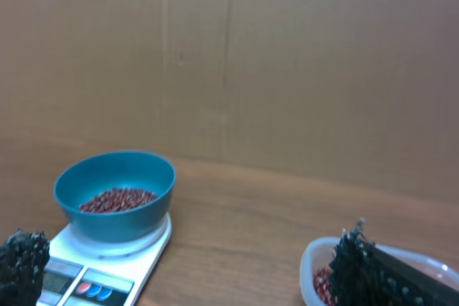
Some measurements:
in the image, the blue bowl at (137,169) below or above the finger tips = Above
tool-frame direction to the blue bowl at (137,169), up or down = Down
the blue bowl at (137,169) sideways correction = Left: 10 centimeters
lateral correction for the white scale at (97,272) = Left
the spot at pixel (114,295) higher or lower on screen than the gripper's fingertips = Lower
